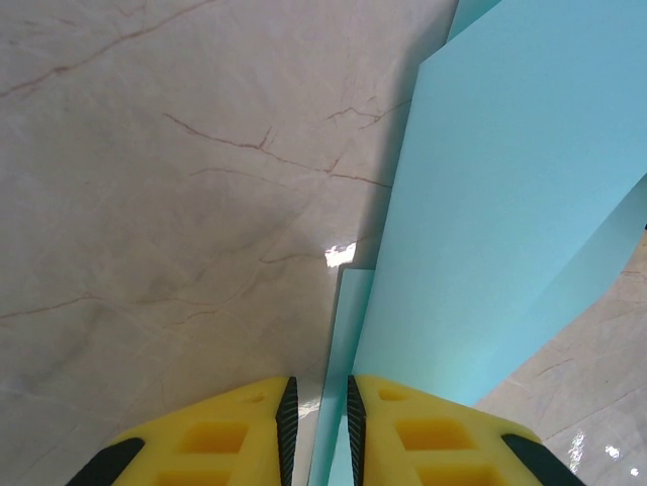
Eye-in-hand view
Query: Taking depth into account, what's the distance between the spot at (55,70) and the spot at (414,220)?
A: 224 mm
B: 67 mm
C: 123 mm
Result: B: 67 mm
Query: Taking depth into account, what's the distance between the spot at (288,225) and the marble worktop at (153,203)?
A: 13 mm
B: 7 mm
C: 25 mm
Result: C: 25 mm
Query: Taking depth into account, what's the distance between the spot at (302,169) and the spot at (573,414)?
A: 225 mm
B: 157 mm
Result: B: 157 mm
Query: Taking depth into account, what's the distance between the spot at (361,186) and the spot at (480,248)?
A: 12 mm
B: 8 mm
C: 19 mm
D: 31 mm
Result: D: 31 mm
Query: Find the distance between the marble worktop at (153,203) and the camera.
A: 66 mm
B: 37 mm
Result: A: 66 mm
